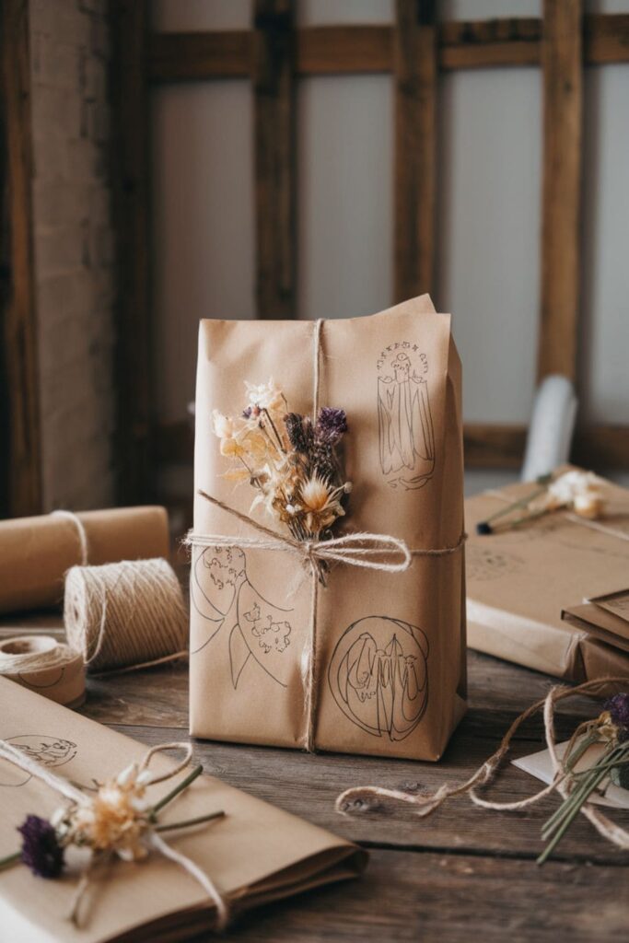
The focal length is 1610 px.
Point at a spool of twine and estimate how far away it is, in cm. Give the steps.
Position in the image: (125, 614)
Edges: (64, 608), (187, 621)
Size in pixels = sqrt((187 - 64)^2 + (621 - 608)^2) = 124 px
Actual size ≈ 7.8 cm
Distance = focal length * actual size / size in pixels = 1610 * 7.8 / 124 = 101.3 cm
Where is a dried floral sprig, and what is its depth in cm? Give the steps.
Position in the image: (287, 460)
Edges: (246, 383), (329, 534)
Size in pixels = sqrt((329 - 246)^2 + (534 - 383)^2) = 172 px
Actual size ≈ 9.3 cm
Distance = focal length * actual size / size in pixels = 1610 * 9.3 / 172 = 87.1 cm
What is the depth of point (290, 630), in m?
0.891
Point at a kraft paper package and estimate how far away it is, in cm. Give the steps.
Position in the image: (355, 604)
Edges: (325, 748), (348, 321)
Size in pixels = sqrt((348 - 325)^2 + (748 - 321)^2) = 428 px
Actual size ≈ 23.5 cm
Distance = focal length * actual size / size in pixels = 1610 * 23.5 / 428 = 88.4 cm
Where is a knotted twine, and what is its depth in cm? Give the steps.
Position in the image: (316, 552)
Edges: (312, 749), (316, 322)
Size in pixels = sqrt((316 - 312)^2 + (749 - 322)^2) = 427 px
Actual size ≈ 23.2 cm
Distance = focal length * actual size / size in pixels = 1610 * 23.2 / 427 = 87.5 cm
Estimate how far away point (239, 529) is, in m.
0.895
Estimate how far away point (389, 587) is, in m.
0.874
